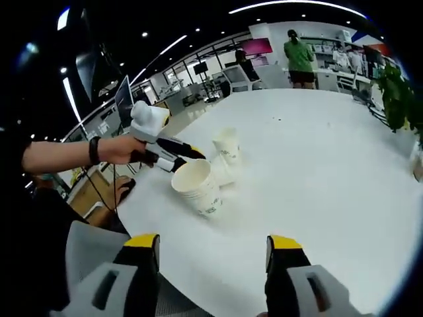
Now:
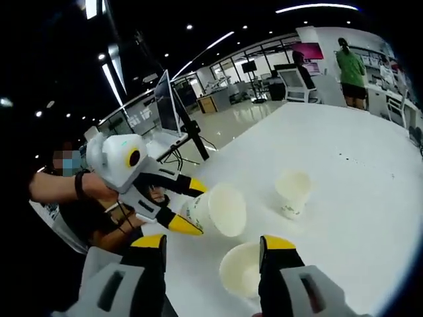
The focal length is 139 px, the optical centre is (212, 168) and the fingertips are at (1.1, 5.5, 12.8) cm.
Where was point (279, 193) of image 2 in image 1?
[216, 141]
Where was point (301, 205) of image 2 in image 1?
[234, 148]
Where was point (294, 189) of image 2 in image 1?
[225, 136]
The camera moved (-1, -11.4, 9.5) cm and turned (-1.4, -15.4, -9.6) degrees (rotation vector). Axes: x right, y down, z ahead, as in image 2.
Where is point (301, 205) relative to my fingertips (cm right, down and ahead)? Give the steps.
Same point in image 1: (234, 148)
Lens distortion: too large to triangulate
Estimated depth ≈ 21.9 cm
Right of the camera ≈ 16.8 cm
Down from the camera ≈ 6.9 cm
Offset = (right, down, depth) − fingertips = (16.8, 6.9, 21.9) − (1.1, 5.5, 12.8) = (15.7, 1.4, 9.1) cm
Between the fingers? no
